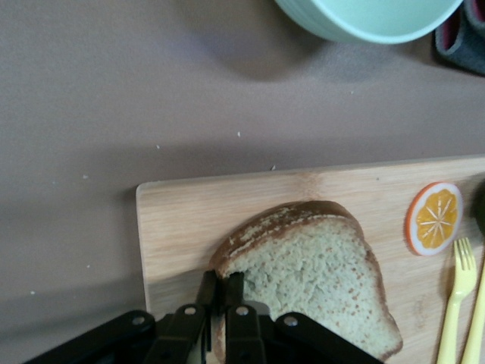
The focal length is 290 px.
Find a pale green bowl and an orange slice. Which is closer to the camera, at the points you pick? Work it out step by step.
Pale green bowl: pixel (386, 22), depth: about 15.1 cm
Orange slice: pixel (435, 214), depth: about 21.9 cm
Depths: 15.1 < 21.9
Answer: pale green bowl
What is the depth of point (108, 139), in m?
0.149
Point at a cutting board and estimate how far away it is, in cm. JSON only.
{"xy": [186, 215], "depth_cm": 15.7}
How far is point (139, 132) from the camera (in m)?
0.153
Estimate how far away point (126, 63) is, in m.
0.145
